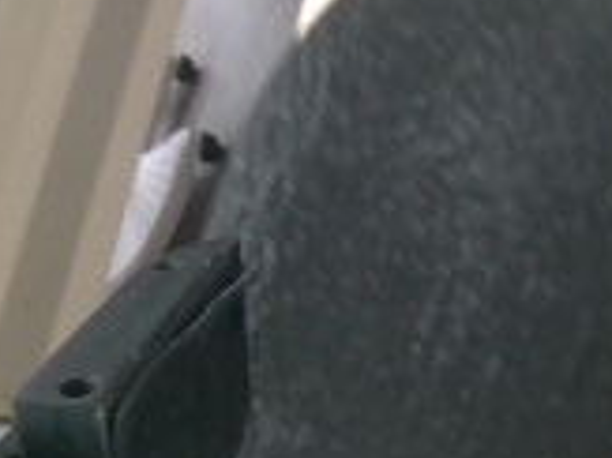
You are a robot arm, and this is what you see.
Seen from the camera, of point [125, 358] and the plate at [486, 298] the further one is the plate at [486, 298].
Of point [140, 88] and point [275, 140], the one farther from the camera is point [140, 88].
The plate at [486, 298] lies at a distance from point [396, 230] of about 4.4cm.
The distance from the camera to point [610, 396] is 15.6cm.
Point [336, 242] lies at roughly 25.8cm from the camera.
